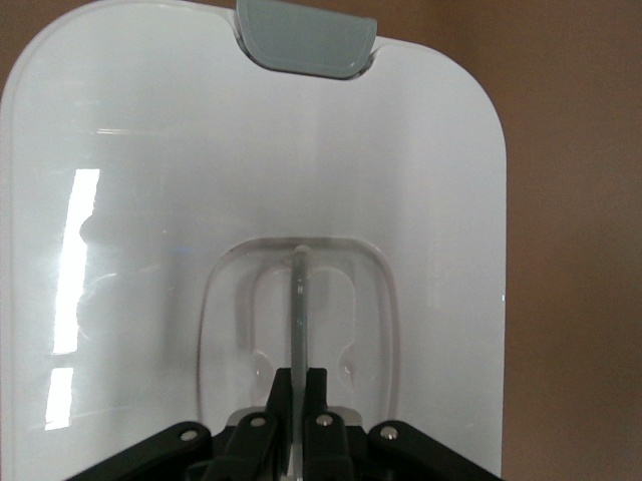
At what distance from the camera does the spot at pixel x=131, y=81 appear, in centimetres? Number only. 17.4
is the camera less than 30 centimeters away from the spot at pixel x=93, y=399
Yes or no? yes
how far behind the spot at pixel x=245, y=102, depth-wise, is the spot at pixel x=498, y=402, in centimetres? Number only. 3.4
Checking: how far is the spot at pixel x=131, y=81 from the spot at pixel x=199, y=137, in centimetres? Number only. 3.7
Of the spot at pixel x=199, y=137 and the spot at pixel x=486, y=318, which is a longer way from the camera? spot at pixel x=486, y=318
